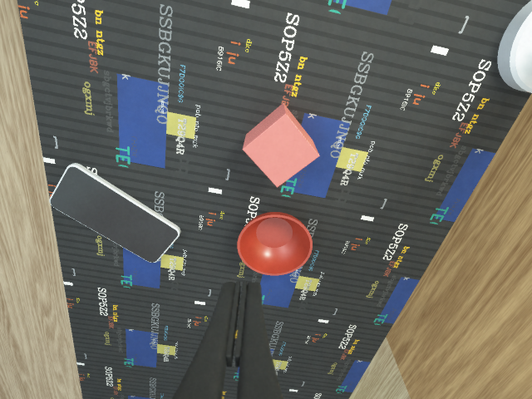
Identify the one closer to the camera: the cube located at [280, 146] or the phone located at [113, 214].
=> The cube
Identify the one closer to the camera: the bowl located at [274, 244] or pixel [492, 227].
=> The bowl located at [274, 244]
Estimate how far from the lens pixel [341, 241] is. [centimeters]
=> 39.7 cm
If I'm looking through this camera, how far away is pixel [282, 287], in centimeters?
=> 43.7 cm
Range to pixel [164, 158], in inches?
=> 13.5 in
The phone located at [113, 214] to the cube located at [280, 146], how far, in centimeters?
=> 23.4 cm
